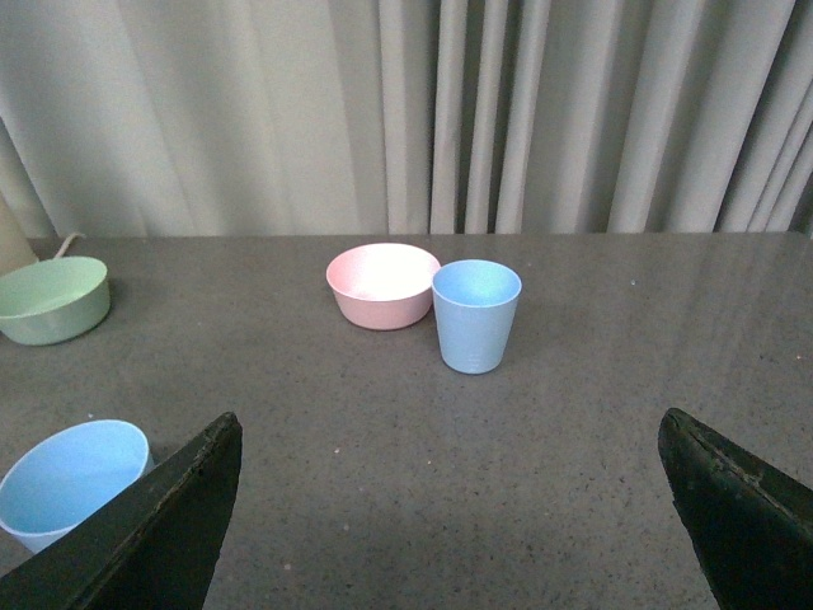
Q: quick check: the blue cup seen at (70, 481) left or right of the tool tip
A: Left
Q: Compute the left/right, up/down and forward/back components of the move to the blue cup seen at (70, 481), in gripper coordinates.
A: 221 millimetres left; 182 millimetres down; 144 millimetres forward
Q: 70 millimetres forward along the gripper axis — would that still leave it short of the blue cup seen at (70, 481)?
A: Yes
